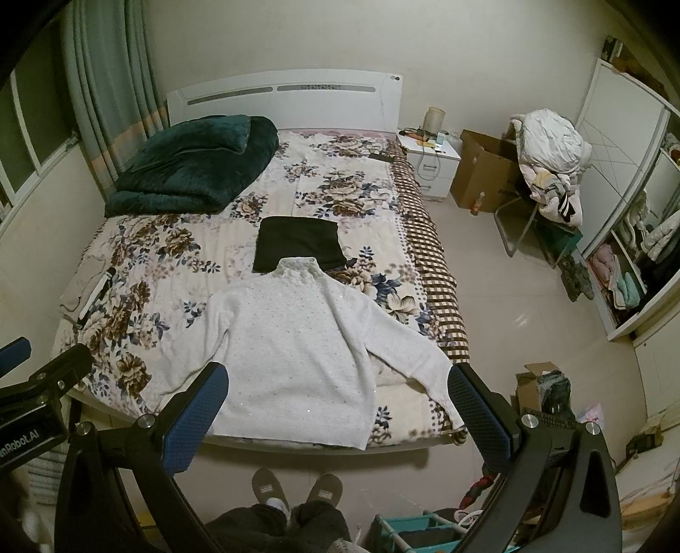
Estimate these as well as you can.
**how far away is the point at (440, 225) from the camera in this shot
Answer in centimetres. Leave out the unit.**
176.1

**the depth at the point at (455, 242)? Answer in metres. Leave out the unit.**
1.677

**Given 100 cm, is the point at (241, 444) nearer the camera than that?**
yes

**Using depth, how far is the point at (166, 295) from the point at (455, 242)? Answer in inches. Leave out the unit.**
67.7

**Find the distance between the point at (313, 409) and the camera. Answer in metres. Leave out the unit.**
0.630

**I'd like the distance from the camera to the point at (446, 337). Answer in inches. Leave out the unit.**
29.4

